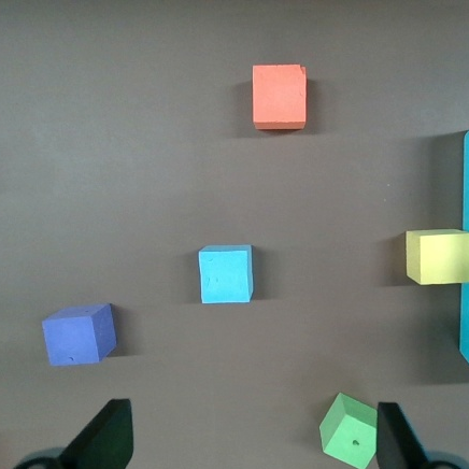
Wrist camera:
Prompt: Which way must you shift to be aligned with the blue block at (79, 332): left or right? Use a full sentence.
Response: Horizontally, the blue block at (79, 332) is offset from the gripper to the left.

Prompt: move needed by the fingertips to reach the cube at (439, 253), gripper frame
Use cm. Use a full sentence.
Response: The displacement from the fingertips to the cube at (439, 253) in the end-effector frame is 19.4 centimetres to the right, 3.0 centimetres up and 32.7 centimetres forward.

Prompt: What's the distance to the blue block at (79, 332) from the camera position (cm)? Use a full sentence.
Response: The blue block at (79, 332) has a depth from the camera of 50.3 centimetres.

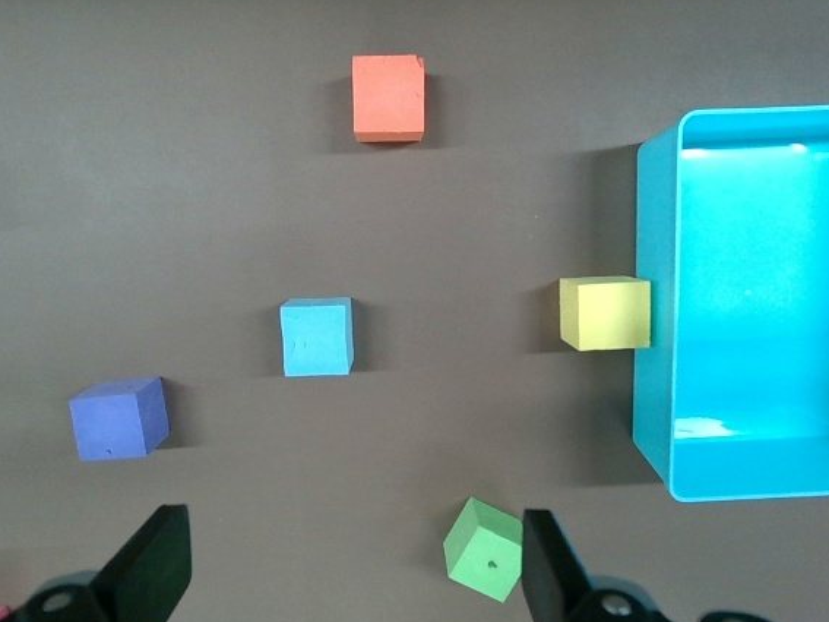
Prompt: Which way must you shift to be aligned with the blue block at (120, 416): left or right? Use a full sentence.
Response: Horizontally, the blue block at (120, 416) is offset from the gripper to the left.

Prompt: move needed by the fingertips to reach the cube at (604, 309), gripper frame
Use cm. Use a full sentence.
Response: The displacement from the fingertips to the cube at (604, 309) in the end-effector frame is 19.4 centimetres to the right, 2.7 centimetres up and 33.2 centimetres forward.

Prompt: What's the distance to the blue block at (120, 416) from the camera position (cm)? Use a full sentence.
Response: The blue block at (120, 416) has a depth from the camera of 50.7 centimetres.

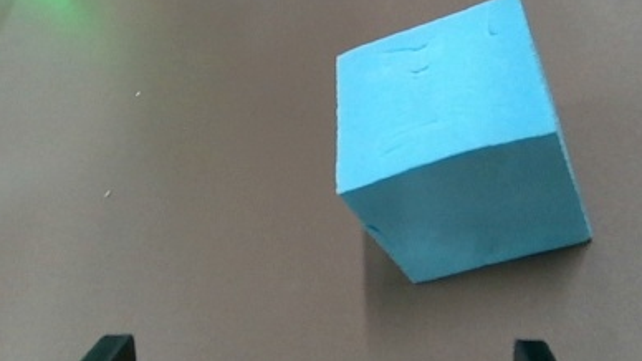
Prompt: Which way must you shift to be aligned with the block at (455, 176): left or right? Use a full sentence.
Response: Horizontally, the block at (455, 176) is offset from the gripper to the right.

Prompt: What's the distance to the block at (455, 176) from the camera position (cm)? Use a full sentence.
Response: The block at (455, 176) has a depth from the camera of 17.7 centimetres.

